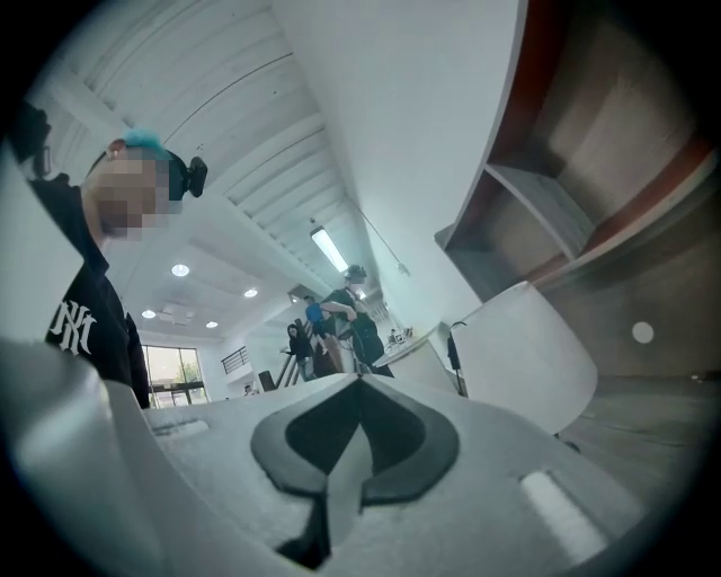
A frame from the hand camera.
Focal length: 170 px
- Tell me how far it is between the spot at (474, 185) and the spot at (329, 225). Use inches. Just the number.
= 90.2
- How far does the camera sit from the spot at (267, 168)? Use inches. Just the number.
= 49.7
- What depth would a depth sensor at the camera report for the spot at (406, 229)? Use inches. Just the number.
= 40.1
- For this image, determine the depth of the spot at (474, 185). Use inches. Just the number.
= 9.6
- Could you estimate how far the spot at (427, 285) is from the camera? Use inches. Just the number.
= 47.2
